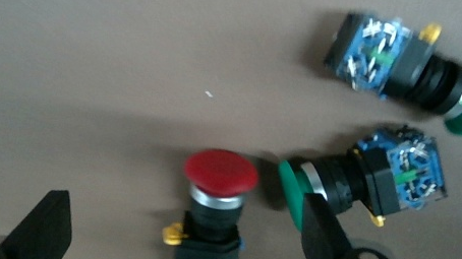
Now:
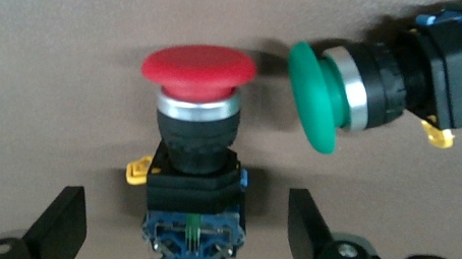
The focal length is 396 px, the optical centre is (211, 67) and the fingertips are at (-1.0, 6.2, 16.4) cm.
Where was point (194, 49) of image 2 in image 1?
[217, 157]
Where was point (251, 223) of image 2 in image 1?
out of view
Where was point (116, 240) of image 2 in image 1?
out of view
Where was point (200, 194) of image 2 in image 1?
[212, 255]
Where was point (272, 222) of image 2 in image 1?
out of view
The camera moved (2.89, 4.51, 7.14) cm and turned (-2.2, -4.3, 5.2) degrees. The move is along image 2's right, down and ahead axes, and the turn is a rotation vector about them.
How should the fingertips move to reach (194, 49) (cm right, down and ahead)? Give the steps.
Match in image 1: (217, 157)
Lens distortion: small
Without the rotation = (217, 157) rotated by (2.2, 4.3, -5.2) degrees = (254, 139)
Shift in y = 139 - 49 = 90 px
Pixels from centre = 139 - 67 = 72 px
Depth = (focal length * move down - pixels from centre * move ahead) / shift = (396 * 4.51 - 72 * 7.14) / 90 = (1785.96 - 514.08) / 90 = 1271.88 / 90 = 14.1 cm
Right of the camera = (x - centre x) * depth / focal length = (194 - 211) * 14.1 / 396 = -0.6 cm
Down from the camera = (y - centre y) * depth / focal length = (49 - 67) * 14.1 / 396 = -0.6 cm
Offset = (right, down, depth) - fingertips = (-0.6, -0.6, 14.1) - (-1.0, 6.2, 16.4) = (0.4, -6.8, -2.3) cm
Between the fingers? no
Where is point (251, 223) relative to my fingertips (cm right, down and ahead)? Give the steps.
Match in image 1: out of view, so can't triangulate
Depth ~ 16.8 cm
Right of the camera = (x - centre x) * depth / focal length = (251 - 211) * 16.8 / 396 = 1.7 cm
Down from the camera = (y - centre y) * depth / focal length = (223 - 67) * 16.8 / 396 = 6.6 cm
Offset = (right, down, depth) - fingertips = (1.7, 6.6, 16.8) - (-1.0, 6.2, 16.4) = (2.7, 0.4, 0.4) cm
Between the fingers? maybe
